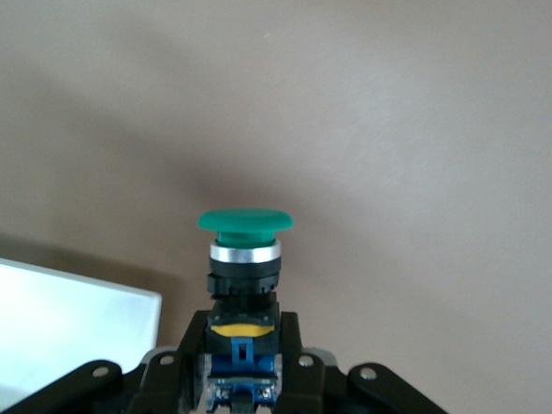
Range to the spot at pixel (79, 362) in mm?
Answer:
307
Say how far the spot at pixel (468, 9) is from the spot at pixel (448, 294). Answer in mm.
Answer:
252
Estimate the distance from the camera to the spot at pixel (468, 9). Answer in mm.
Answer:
305
